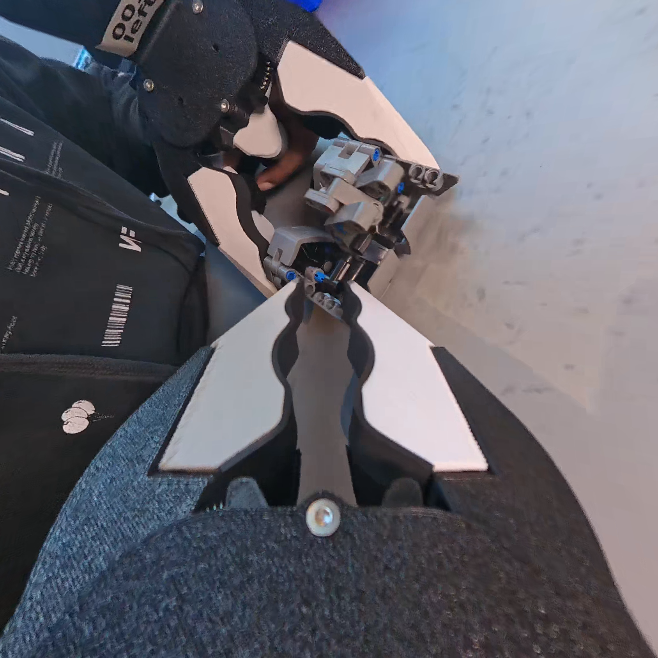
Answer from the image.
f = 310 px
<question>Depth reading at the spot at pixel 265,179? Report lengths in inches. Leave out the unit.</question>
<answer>9.0</answer>
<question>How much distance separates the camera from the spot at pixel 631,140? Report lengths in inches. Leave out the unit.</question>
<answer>4.5</answer>
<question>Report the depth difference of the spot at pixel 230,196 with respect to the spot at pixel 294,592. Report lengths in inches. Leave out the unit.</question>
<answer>4.9</answer>
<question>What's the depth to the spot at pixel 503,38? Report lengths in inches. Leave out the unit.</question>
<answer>6.4</answer>
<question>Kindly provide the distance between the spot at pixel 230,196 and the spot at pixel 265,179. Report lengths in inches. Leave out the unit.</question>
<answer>2.8</answer>
